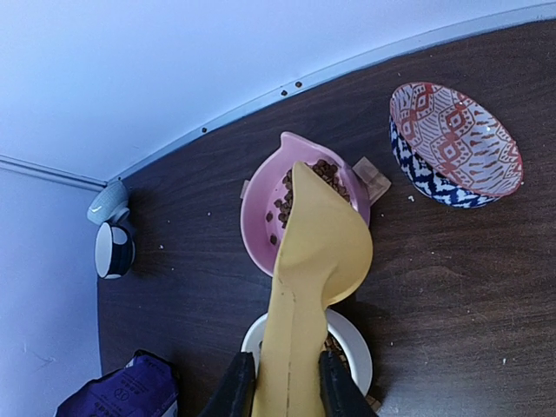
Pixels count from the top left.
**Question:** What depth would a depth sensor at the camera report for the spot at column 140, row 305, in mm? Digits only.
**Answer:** 507

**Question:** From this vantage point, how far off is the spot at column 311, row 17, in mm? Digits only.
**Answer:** 277

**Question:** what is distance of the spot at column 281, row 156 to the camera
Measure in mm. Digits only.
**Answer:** 288

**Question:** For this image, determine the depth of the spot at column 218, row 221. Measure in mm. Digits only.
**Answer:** 406

